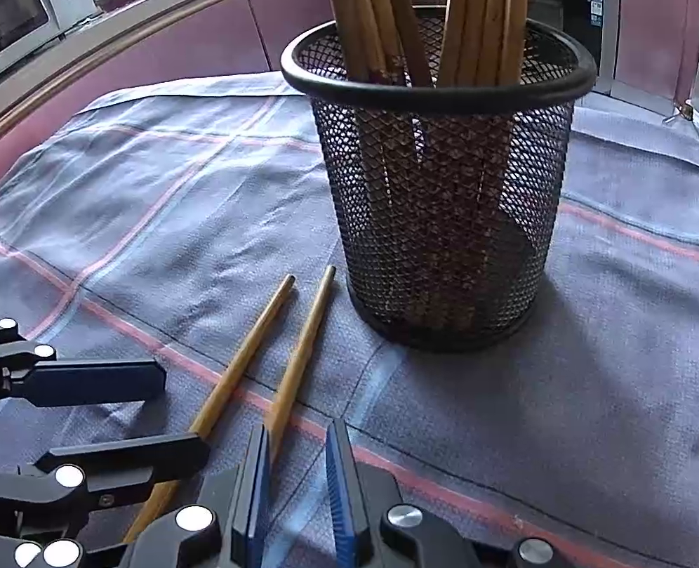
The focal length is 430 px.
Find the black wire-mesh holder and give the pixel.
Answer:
[437,182]

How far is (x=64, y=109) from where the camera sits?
57.5cm

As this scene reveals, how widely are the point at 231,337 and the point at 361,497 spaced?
0.103 m

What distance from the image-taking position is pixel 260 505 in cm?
8.5

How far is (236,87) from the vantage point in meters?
0.342

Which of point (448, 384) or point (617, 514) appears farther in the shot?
point (448, 384)

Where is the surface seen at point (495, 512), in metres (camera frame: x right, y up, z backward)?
(0.046, -0.067, -0.111)

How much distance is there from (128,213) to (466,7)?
22.5 cm

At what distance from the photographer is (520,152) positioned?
0.097 metres

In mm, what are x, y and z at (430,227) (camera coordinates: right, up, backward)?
(22, 15, -116)

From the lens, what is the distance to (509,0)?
0.114 metres

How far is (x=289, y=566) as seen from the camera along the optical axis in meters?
0.109

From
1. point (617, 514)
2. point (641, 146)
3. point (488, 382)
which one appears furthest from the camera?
point (641, 146)

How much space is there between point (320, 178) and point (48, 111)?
0.620 metres

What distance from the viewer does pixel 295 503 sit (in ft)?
0.403

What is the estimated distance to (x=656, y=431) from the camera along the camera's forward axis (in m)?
0.117

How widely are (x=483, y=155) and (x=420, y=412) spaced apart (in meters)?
0.084

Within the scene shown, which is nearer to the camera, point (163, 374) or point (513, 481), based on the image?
point (513, 481)
